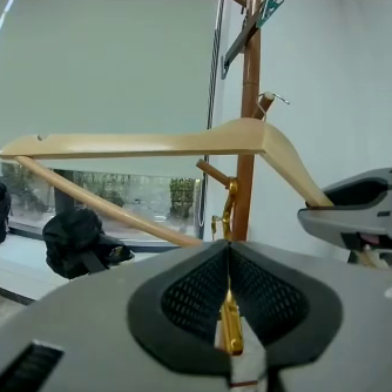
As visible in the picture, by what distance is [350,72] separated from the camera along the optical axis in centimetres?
78.5

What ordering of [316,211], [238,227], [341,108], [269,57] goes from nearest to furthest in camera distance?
[316,211] → [238,227] → [269,57] → [341,108]

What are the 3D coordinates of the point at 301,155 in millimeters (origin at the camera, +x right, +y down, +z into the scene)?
(607, -216, 895)

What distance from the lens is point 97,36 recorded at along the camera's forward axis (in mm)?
746

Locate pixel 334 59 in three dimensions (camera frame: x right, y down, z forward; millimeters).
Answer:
(953, -902, 749)

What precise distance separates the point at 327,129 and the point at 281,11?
0.841 metres

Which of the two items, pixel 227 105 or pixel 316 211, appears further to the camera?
pixel 227 105

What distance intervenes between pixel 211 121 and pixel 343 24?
139.2 centimetres

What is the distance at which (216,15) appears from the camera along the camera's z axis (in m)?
0.782

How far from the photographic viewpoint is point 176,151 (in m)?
0.131

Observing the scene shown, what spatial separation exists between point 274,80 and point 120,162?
990 millimetres

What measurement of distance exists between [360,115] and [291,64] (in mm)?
660

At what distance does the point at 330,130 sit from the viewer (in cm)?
88.0

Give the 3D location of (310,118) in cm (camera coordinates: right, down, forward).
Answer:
(67.7, -44.0, 84.1)

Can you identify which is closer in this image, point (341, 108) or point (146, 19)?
point (146, 19)

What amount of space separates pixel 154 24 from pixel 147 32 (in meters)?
0.075

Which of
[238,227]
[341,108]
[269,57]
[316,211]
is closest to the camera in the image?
[316,211]

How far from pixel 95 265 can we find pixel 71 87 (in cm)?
99.7

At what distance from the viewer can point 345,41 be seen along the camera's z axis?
0.713m

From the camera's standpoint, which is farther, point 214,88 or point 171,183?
point 171,183

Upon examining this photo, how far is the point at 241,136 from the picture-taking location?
0.159 metres

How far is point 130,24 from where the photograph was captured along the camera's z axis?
745 millimetres

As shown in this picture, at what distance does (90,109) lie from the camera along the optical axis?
2.866 feet
